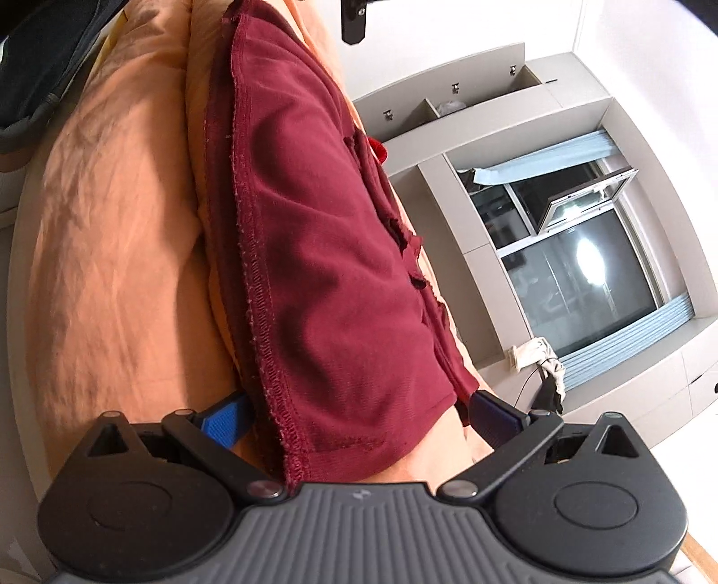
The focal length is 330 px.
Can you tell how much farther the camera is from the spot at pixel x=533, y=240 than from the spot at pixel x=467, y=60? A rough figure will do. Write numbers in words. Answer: sixty-five centimetres
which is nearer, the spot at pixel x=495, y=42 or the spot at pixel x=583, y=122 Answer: the spot at pixel x=495, y=42
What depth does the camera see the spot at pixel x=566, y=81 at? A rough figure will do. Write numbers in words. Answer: one hundred seventy-five centimetres
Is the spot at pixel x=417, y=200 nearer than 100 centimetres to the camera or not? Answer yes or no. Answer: no
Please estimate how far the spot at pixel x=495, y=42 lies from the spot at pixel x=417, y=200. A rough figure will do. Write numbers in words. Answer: one hundred forty-four centimetres
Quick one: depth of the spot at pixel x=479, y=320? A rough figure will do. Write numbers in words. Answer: two hundred thirty-seven centimetres
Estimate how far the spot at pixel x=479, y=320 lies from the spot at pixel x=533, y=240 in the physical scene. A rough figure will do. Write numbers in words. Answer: eighty-five centimetres
